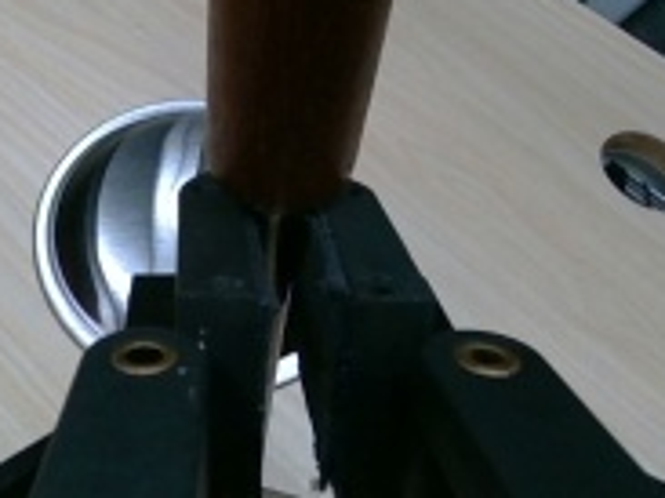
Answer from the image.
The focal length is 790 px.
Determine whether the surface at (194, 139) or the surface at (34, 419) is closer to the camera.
the surface at (34, 419)
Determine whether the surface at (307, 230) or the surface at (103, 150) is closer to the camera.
the surface at (307, 230)
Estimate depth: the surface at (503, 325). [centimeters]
about 35.6 centimetres
